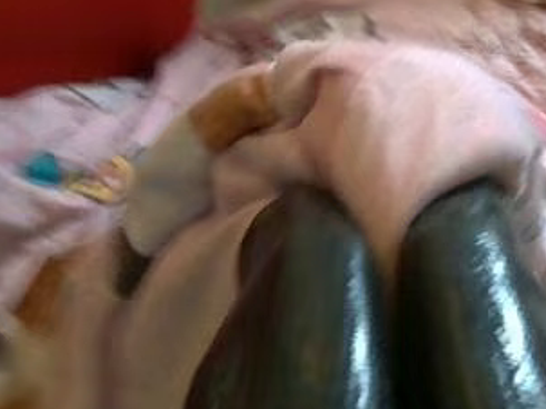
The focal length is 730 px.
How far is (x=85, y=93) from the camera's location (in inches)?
30.61

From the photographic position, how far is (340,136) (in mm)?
84

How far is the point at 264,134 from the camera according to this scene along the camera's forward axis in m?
0.105

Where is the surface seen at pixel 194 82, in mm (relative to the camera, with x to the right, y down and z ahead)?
(-90, -140, 841)

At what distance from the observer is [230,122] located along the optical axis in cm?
11.2

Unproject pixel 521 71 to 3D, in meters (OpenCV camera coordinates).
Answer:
(0.305, -0.164, 0.866)

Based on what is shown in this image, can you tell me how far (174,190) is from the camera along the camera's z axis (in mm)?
127

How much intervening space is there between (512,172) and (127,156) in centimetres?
62.2

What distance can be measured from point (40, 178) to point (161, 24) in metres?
0.361

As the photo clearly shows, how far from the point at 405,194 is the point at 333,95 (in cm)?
2.3

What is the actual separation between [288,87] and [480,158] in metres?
0.031

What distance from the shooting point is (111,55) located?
34.53 inches

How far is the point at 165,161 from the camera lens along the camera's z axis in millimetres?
125

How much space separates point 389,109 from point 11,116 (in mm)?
657

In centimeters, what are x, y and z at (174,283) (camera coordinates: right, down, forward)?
(-1.7, 1.4, 12.9)

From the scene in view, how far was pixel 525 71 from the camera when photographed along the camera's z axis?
0.865m

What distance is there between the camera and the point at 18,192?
0.604 meters
